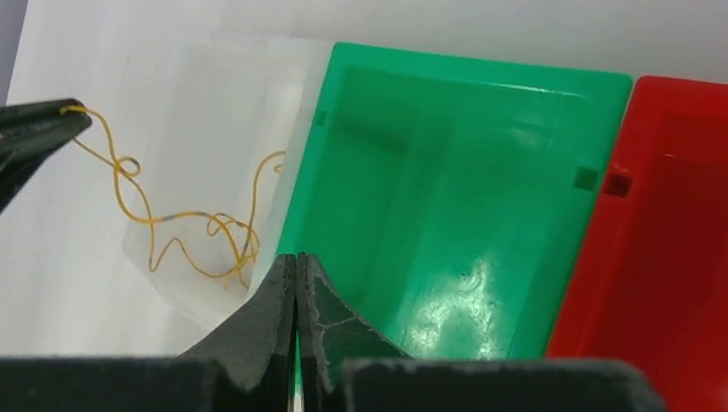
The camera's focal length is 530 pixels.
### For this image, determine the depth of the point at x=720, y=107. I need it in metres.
About 0.165 metres

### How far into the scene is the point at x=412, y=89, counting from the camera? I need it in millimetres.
About 245 millimetres

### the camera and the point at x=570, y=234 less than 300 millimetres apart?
Yes

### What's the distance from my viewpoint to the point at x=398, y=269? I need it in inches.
About 11.6 inches

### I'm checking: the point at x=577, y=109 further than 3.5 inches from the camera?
Yes

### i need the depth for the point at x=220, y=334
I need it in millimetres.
About 87 millimetres

